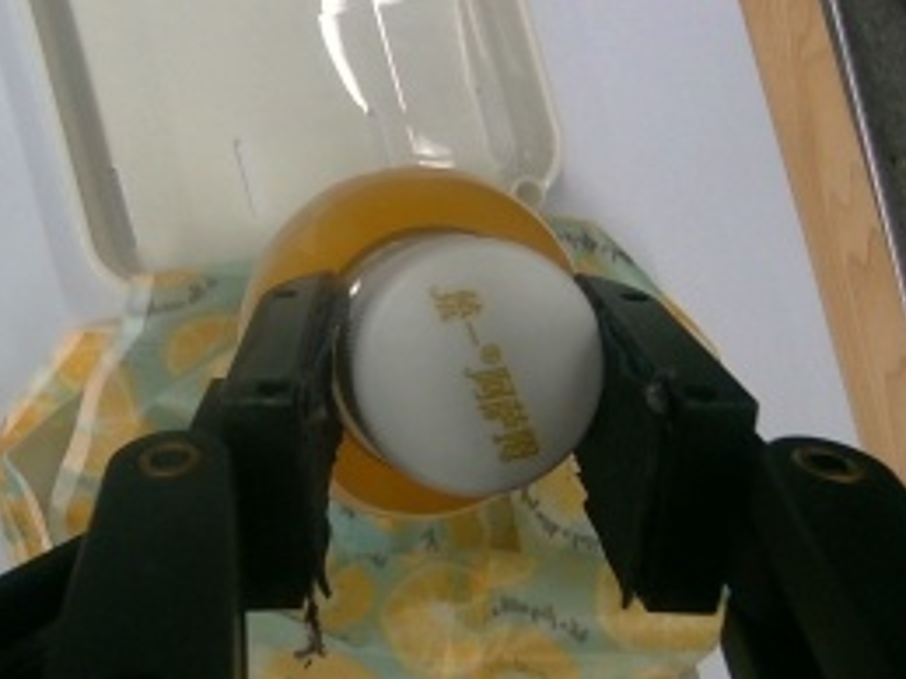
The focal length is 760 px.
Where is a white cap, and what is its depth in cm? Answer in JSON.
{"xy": [473, 358], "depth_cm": 9.0}
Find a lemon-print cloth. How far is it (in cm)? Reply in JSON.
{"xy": [484, 631], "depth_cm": 28.4}
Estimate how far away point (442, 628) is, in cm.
28.0
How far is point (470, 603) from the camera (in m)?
0.284
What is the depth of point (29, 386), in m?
0.317
